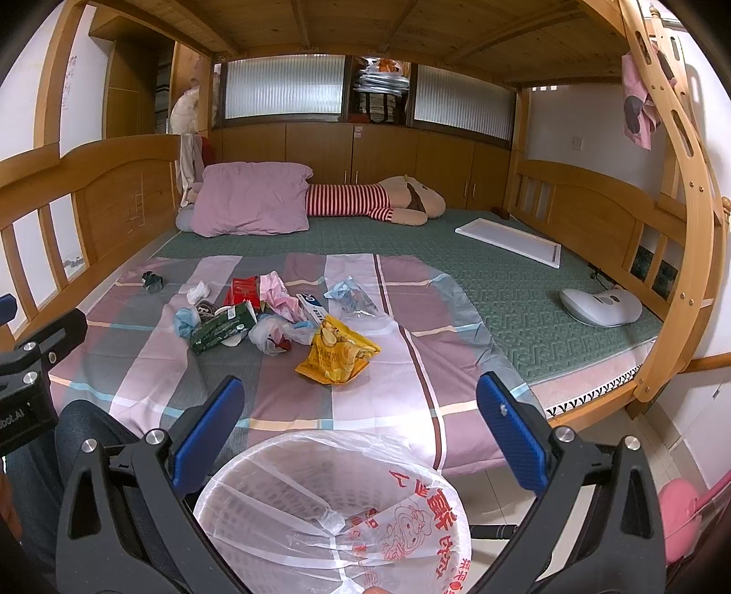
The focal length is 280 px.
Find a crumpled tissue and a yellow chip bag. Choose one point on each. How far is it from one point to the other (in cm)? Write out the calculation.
Crumpled tissue: at (198, 291), depth ≈ 57.9 cm
Yellow chip bag: at (335, 355), depth ≈ 43.8 cm
Difference across the image ≈ 35.8 cm
Depth difference = 57.9 - 43.8 = 14.1 cm
Distance = sqrt(difference across the image^2 + depth difference^2) = sqrt(35.8^2 + 14.1^2) = 38.5 cm
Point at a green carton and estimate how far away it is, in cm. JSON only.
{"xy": [222, 329], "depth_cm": 45.2}
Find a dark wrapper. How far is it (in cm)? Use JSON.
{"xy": [152, 282], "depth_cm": 59.5}
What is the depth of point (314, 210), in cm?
121.7
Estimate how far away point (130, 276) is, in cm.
66.6
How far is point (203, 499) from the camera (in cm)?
21.1
